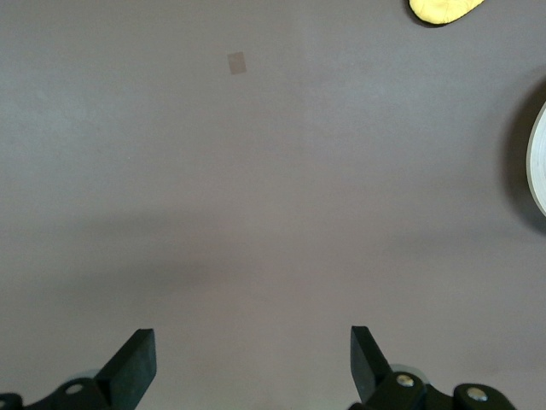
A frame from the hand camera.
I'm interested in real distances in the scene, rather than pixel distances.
From point (229, 327) to point (185, 107) it is 37 centimeters.
The camera depth at point (408, 110) is 52 centimeters.
distance from point (377, 201) to point (408, 110) is roughly 15 centimeters
The distance separating point (306, 280) and point (404, 360) is roughly 25 centimeters.
Of the two, point (185, 107) and point (404, 360), the one nearest the camera is point (185, 107).
